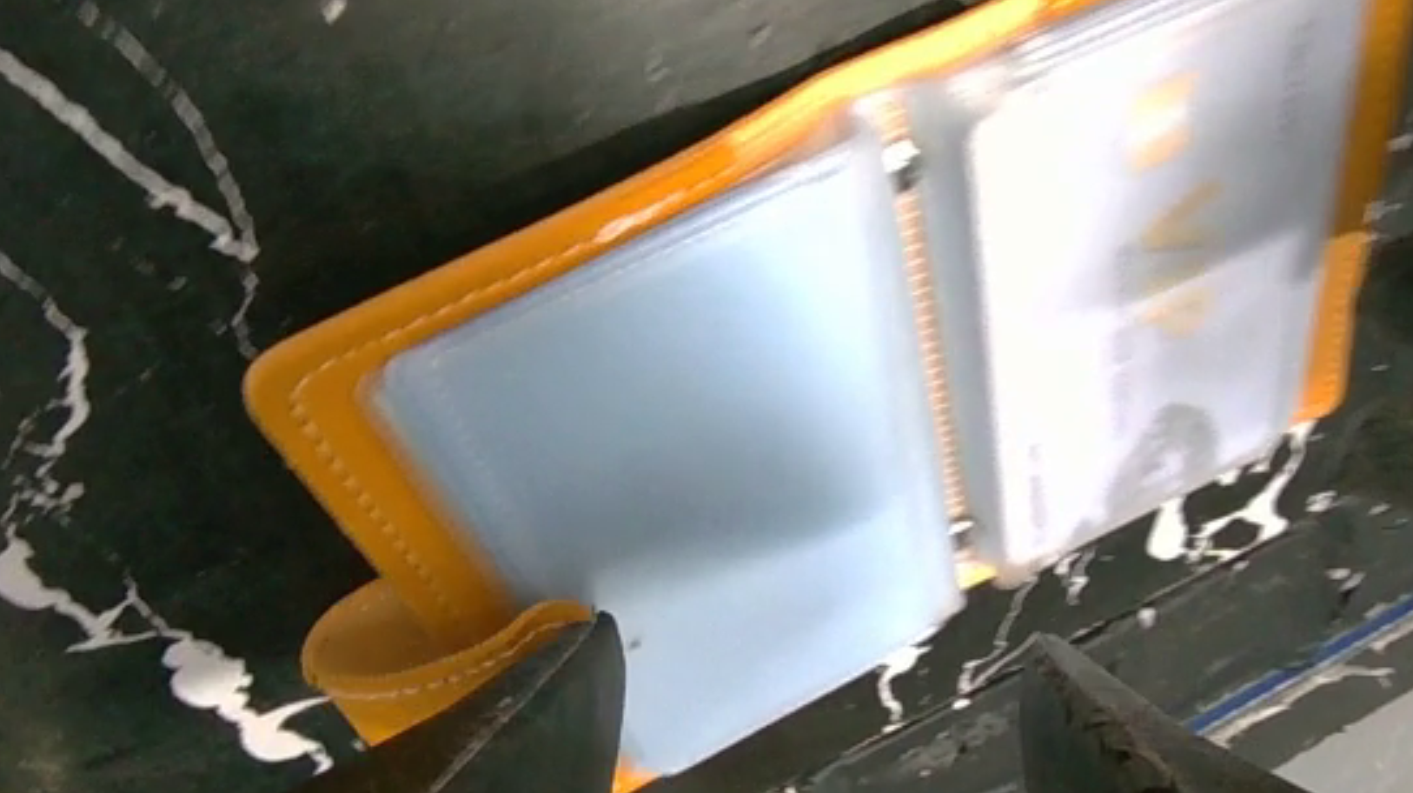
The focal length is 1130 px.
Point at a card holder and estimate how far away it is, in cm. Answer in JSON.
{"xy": [861, 358], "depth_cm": 14.9}
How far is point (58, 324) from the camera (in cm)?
11.0
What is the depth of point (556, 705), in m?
0.114
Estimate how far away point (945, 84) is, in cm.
13.0
